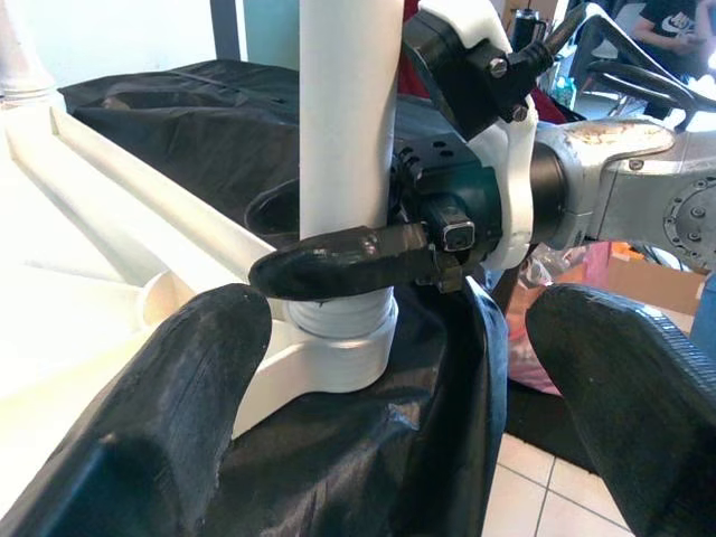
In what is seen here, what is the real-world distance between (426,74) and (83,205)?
0.884 ft

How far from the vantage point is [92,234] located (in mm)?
297

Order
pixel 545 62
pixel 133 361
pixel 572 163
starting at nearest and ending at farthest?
1. pixel 133 361
2. pixel 545 62
3. pixel 572 163

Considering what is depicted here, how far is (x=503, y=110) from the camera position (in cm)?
15.7

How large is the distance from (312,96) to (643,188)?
0.481 ft

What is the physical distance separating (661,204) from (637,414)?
16.2 cm

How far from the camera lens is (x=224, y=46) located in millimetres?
875

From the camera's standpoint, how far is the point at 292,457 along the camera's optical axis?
18.6 centimetres

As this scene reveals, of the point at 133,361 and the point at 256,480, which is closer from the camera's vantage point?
the point at 133,361

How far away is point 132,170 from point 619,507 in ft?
1.215

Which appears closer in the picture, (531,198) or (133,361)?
(133,361)

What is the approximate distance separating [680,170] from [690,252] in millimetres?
37

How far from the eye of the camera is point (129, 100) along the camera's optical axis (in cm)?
56.8

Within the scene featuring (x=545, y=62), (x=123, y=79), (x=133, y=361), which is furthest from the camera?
(x=123, y=79)

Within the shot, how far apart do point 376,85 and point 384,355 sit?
12.7 centimetres

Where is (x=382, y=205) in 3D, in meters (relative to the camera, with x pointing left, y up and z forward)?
(-0.005, 0.027, 0.190)

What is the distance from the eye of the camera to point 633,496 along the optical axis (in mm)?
71

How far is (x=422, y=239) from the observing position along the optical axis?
0.176 metres

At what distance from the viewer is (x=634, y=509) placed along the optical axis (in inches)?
2.78

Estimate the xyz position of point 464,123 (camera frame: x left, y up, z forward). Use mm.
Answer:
(-35, 53, 163)

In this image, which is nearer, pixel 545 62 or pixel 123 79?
pixel 545 62

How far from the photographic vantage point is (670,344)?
67mm

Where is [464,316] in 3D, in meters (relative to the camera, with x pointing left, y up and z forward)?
(-0.057, -0.027, 0.269)
